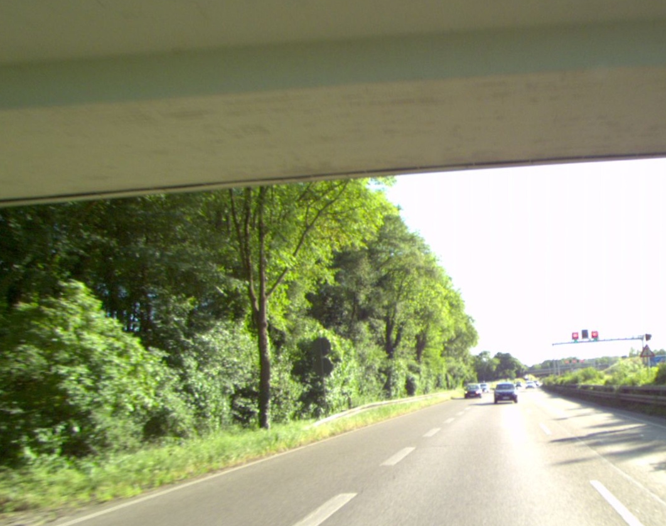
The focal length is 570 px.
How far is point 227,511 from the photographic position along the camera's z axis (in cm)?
825

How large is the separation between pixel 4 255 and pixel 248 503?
41.4 feet

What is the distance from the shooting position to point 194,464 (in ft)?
40.7

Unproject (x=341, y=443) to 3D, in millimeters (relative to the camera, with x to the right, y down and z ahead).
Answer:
(249, 5304, 17044)

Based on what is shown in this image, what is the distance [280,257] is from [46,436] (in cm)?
1028

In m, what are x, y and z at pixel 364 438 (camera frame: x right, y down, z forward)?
(0.98, 5.47, 17.96)

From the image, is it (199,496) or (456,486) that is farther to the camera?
(199,496)

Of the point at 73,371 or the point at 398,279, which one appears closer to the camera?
the point at 73,371

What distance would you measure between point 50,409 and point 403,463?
7.36m

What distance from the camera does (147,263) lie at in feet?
57.9

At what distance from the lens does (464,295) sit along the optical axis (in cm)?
6129

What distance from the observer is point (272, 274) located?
2401 cm

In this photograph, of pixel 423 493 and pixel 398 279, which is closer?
pixel 423 493

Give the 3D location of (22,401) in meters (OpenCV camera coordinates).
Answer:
(-6.23, 3.06, 14.02)

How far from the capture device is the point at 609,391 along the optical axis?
2980 cm

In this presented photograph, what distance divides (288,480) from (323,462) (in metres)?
2.12

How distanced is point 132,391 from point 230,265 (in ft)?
30.3

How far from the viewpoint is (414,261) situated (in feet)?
125

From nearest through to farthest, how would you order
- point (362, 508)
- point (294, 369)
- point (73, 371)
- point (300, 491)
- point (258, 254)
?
point (362, 508) < point (300, 491) < point (73, 371) < point (258, 254) < point (294, 369)

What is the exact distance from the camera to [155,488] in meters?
10.6

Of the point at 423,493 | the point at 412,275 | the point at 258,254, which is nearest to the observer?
the point at 423,493

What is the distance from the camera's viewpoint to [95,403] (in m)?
14.1

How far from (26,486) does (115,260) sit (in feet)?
27.3
